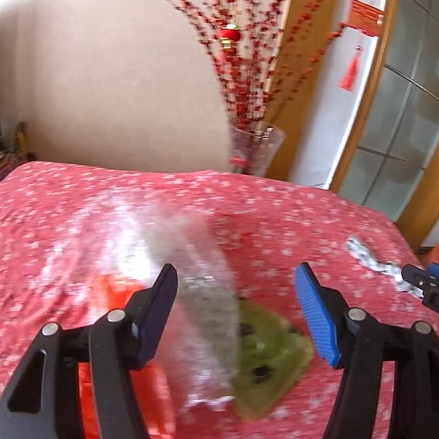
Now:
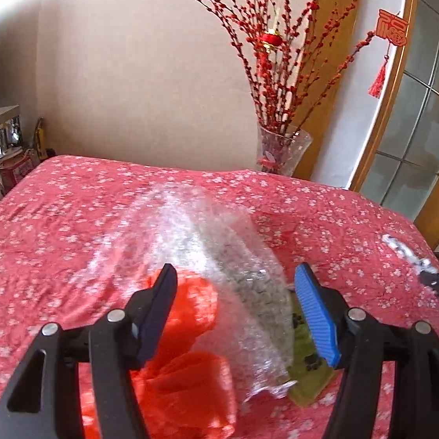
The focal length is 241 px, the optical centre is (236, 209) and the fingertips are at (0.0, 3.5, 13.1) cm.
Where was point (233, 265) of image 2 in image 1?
[179, 271]
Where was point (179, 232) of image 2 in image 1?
[128, 238]
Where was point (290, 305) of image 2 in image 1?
[238, 313]
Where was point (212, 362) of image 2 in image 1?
[148, 370]
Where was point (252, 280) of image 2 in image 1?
[197, 287]
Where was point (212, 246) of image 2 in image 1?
[159, 251]
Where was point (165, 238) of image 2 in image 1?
[114, 244]
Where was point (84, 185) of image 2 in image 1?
[50, 191]
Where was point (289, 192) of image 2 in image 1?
[252, 192]
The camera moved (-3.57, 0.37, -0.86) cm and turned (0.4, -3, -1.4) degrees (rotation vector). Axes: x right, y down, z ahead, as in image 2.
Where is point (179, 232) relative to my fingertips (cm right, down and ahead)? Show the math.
Match in image 1: (128, 238)
Lens distortion: too large to triangulate
Depth by eye ≈ 20.9 cm
Right of the camera ≈ -5.1 cm
Down from the camera ≈ 2.0 cm
Offset = (right, down, depth) − fingertips = (-5.1, 2.0, 20.9) − (0.0, 3.5, 13.1) = (-5.1, -1.5, 7.8) cm
Between the fingers? no
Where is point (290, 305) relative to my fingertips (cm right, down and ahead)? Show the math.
Match in image 1: (238, 313)
Lens distortion: too large to triangulate
Depth by eye ≈ 18.3 cm
Right of the camera ≈ 4.4 cm
Down from the camera ≈ 7.8 cm
Offset = (right, down, depth) − fingertips = (4.4, 7.8, 18.3) − (0.0, 3.5, 13.1) = (4.4, 4.3, 5.2) cm
Between the fingers? no
